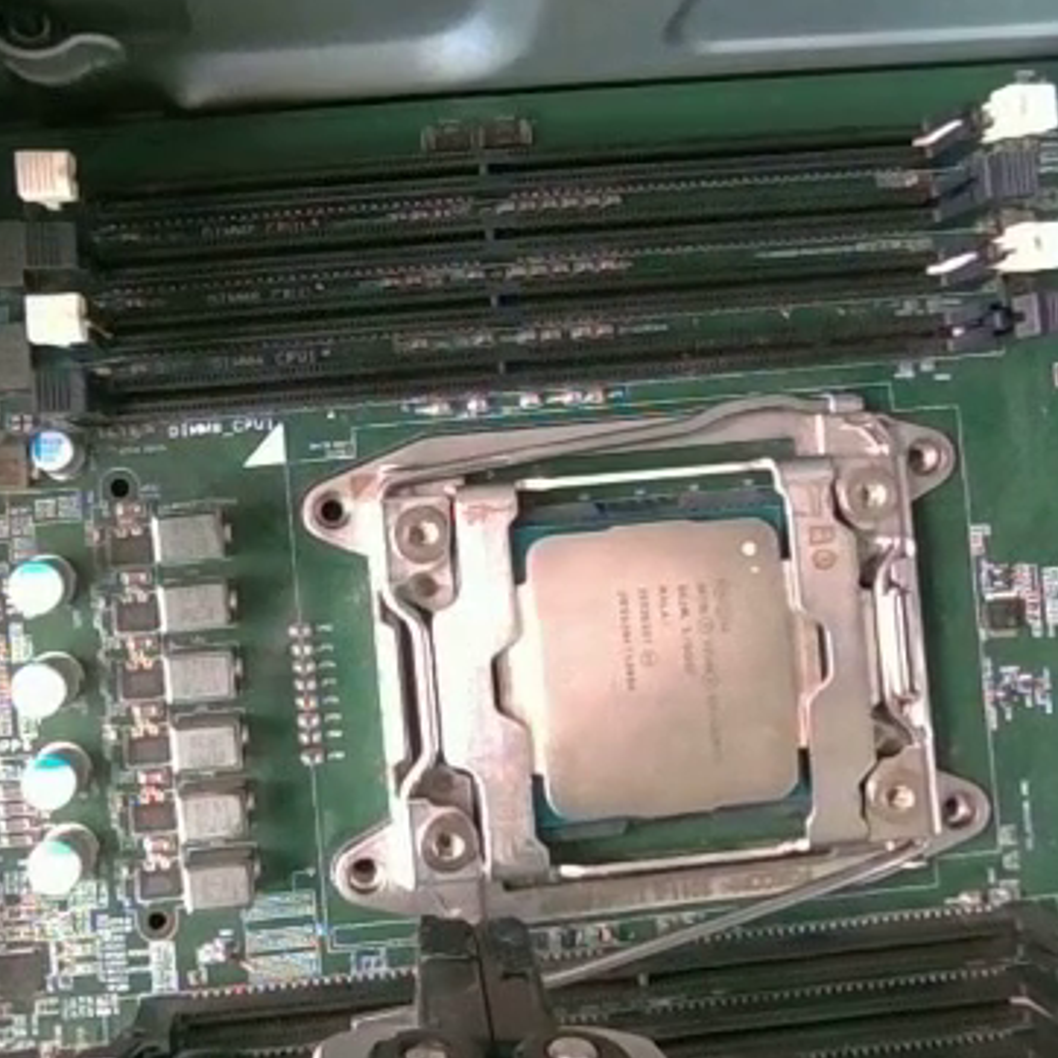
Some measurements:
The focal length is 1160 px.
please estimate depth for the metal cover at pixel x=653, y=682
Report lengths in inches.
6.8in
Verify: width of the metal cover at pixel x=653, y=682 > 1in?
Yep
